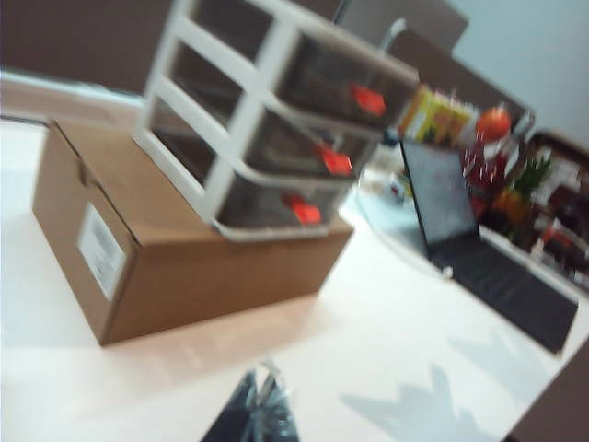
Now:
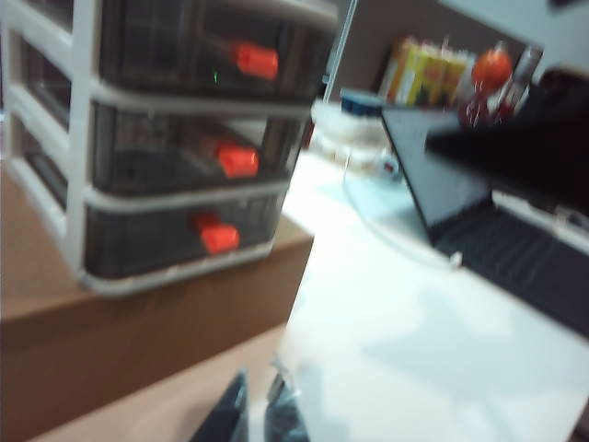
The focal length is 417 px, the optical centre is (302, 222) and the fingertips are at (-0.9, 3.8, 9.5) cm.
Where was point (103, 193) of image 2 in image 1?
[248, 167]
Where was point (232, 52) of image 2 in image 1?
[351, 91]
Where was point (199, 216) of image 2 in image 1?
[292, 196]
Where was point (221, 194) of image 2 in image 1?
[315, 183]
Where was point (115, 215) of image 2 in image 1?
[253, 183]
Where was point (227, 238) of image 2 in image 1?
[313, 214]
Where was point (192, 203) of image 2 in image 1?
[299, 185]
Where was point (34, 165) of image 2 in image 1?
[161, 140]
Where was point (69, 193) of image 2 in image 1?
[216, 162]
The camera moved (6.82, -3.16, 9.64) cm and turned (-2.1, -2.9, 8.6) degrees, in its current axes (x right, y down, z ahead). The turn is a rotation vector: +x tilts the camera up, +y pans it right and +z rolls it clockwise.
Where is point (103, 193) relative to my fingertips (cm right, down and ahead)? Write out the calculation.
In image 1: (248, 167)
Lens distortion: small
Corrected for the turn = (248, 167) rotated by (2.1, 2.9, -8.6) degrees = (260, 159)
Shift in x = 260 - 103 = 157 px
Pixels from centre = 260 - 302 = -42 px
Depth = (focal length · move right - pixels from centre · move ahead) / shift = (417 · 6.82 - (-42) · 9.64) / 157 = (2843.94 - (-404.88)) / 157 = 3248.82 / 157 = 20.7 cm
Right of the camera = (x - centre x) · depth / focal length = (103 - 302) · 20.7 / 417 = -9.9 cm
Down from the camera = (y - centre y) · depth / focal length = (193 - 222) · 20.7 / 417 = -1.4 cm
From the fingertips = (right, down, depth) - fingertips = (-9.9, -1.4, 20.7) - (-0.9, 3.8, 9.5) = (-9.0, -5.2, 11.2) cm
Between the fingers? no
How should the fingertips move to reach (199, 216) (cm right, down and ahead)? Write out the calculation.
In image 1: (292, 196)
Lens distortion: small
Corrected for the turn = (292, 196) rotated by (2.1, 2.9, -8.6) degrees = (308, 181)
Shift in x = 308 - 199 = 109 px
Pixels from centre = 308 - 302 = 6 px
Depth = (focal length · move right - pixels from centre · move ahead) / shift = (417 · 6.82 - 6 · 9.64) / 109 = (2843.94 - 57.84) / 109 = 2786.1 / 109 = 25.6 cm
Right of the camera = (x - centre x) · depth / focal length = (199 - 302) · 25.6 / 417 = -6.3 cm
Down from the camera = (y - centre y) · depth / focal length = (216 - 222) · 25.6 / 417 = -0.4 cm
From the fingertips = (right, down, depth) - fingertips = (-6.3, -0.4, 25.6) - (-0.9, 3.8, 9.5) = (-5.4, -4.2, 16.1) cm
Between the fingers? no
